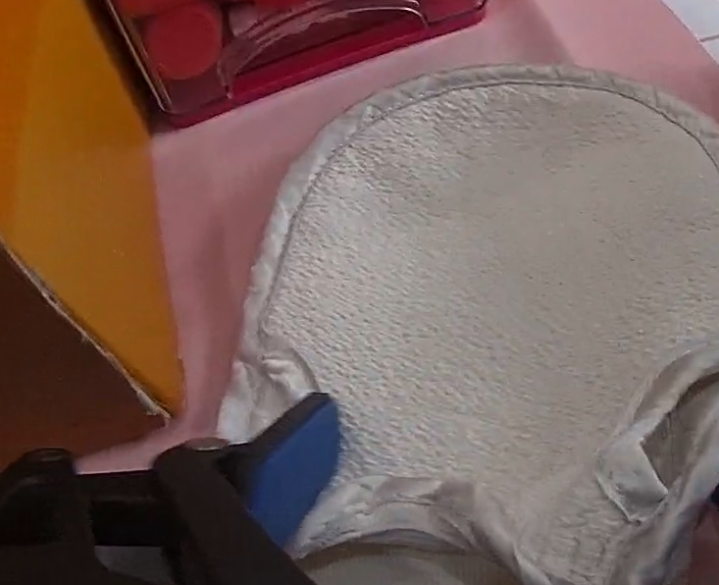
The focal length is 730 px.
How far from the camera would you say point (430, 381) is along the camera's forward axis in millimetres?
156

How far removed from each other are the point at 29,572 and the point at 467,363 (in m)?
0.106

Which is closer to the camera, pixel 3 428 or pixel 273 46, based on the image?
pixel 3 428

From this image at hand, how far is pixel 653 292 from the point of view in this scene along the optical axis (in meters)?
0.151

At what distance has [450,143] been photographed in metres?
0.184

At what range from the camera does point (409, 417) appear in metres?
0.152

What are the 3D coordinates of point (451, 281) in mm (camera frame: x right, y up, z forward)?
(21, 3, 168)

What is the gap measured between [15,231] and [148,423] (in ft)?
0.227

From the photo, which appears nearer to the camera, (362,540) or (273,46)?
(362,540)

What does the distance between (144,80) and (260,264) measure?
0.323 feet

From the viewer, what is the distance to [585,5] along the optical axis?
8.97 inches

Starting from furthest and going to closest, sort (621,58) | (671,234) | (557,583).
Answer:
(621,58)
(671,234)
(557,583)

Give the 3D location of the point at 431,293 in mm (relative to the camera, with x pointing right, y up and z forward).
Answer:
(16, 0, 167)

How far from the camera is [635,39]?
21.6 centimetres

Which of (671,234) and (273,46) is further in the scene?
(273,46)

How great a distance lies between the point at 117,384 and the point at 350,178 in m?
0.078

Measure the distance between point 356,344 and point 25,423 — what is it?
81 mm

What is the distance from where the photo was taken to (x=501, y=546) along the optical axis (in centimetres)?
13.1

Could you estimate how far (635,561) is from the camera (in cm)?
12.2

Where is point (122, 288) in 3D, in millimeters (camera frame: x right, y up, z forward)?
(-55, 0, 164)

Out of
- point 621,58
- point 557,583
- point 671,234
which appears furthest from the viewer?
point 621,58

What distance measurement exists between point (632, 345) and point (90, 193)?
0.410 feet

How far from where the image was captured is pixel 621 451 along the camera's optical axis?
132mm
